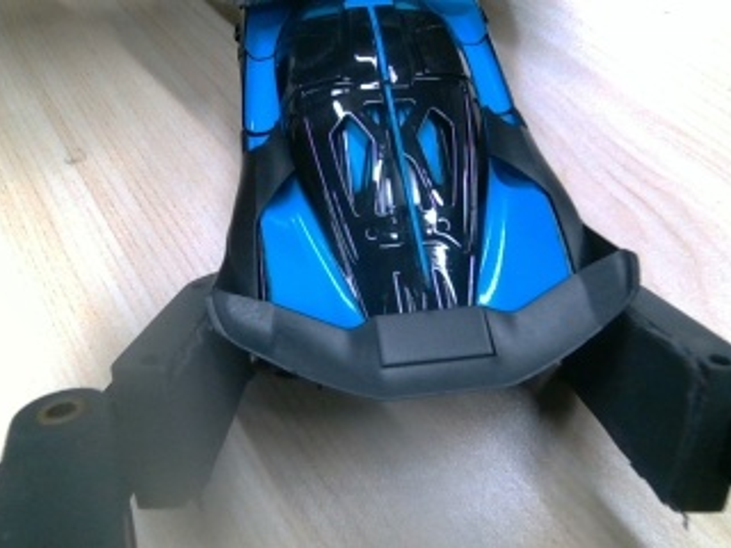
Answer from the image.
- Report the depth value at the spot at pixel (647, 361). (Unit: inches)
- Looking through the camera, the spot at pixel (647, 361) is about 2.8 in away.
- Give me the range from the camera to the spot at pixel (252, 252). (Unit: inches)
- Measured from the camera, the spot at pixel (252, 252) is 3.0 in away.
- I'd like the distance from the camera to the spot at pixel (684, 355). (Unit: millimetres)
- The range from the camera to the spot at pixel (684, 355) is 64 mm.
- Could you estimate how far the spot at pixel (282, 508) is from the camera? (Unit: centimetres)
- The estimated depth of the spot at pixel (282, 508) from the camera is 9.3 cm.
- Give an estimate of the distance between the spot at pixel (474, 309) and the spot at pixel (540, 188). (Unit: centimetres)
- Measured in 3D, the distance from the spot at pixel (474, 309) to the spot at pixel (540, 188) is 2.9 cm.
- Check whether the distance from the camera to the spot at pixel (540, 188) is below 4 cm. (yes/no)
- no
